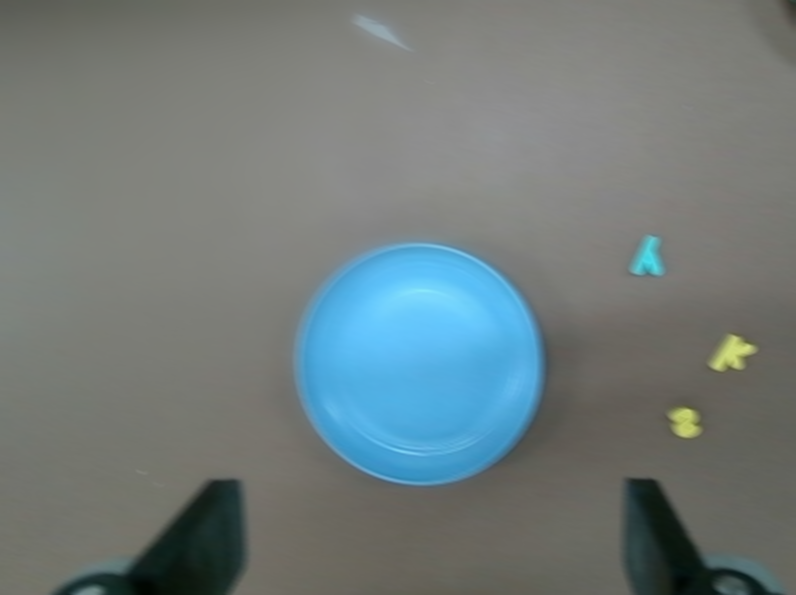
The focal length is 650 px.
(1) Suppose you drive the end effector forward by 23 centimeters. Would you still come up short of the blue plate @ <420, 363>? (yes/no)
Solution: yes
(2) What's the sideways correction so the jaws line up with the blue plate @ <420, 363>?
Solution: Estimate: 3.7 centimeters left.
